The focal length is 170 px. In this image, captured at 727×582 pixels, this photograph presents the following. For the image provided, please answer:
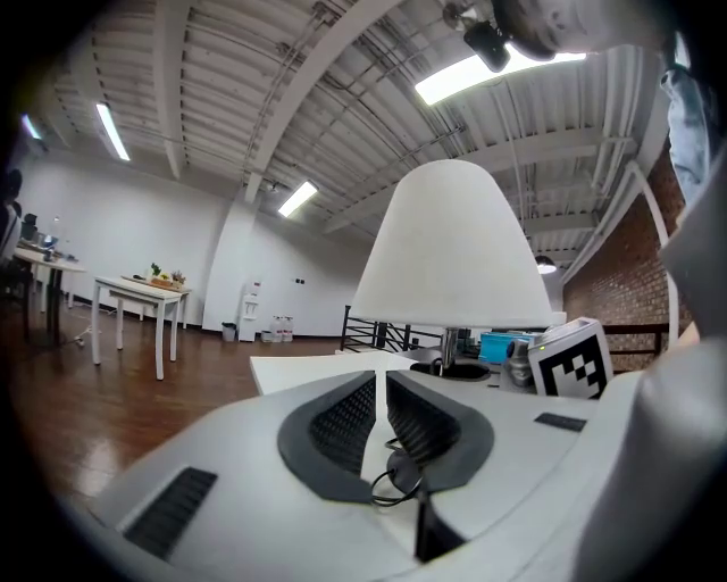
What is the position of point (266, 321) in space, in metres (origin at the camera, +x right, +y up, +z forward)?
(-2.080, -0.675, 2.912)

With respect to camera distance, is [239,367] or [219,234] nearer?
[239,367]

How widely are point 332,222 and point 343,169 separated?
4.756 feet

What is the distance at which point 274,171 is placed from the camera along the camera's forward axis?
2168mm

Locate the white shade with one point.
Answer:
(454, 243)

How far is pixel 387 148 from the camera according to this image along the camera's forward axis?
68.74 inches

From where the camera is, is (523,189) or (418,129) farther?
(523,189)

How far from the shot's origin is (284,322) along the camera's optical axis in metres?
3.028

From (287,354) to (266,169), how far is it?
9.576ft

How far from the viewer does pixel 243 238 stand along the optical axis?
2.541m

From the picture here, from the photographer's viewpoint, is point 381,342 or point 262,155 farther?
point 381,342

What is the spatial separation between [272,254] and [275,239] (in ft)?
1.001

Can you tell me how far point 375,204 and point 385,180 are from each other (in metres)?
0.427

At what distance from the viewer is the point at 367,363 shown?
1.856 ft

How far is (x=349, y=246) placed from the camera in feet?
14.127

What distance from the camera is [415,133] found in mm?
1484

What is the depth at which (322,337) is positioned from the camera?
12.418ft

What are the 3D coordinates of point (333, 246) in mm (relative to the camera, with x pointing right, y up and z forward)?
(-1001, 961, 3981)
